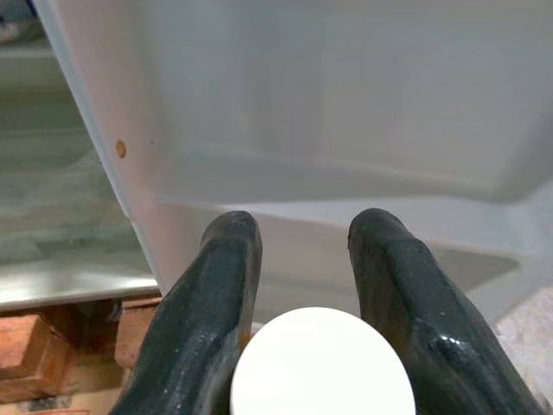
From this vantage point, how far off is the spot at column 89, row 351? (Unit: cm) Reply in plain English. That's 80.7 centimeters.
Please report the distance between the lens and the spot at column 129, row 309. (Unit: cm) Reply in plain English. Looks like 67.6 centimeters.
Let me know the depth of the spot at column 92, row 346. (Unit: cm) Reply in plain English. The depth is 81.5 centimeters.
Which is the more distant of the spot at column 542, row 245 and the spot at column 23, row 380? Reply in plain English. The spot at column 23, row 380, it's more distant.
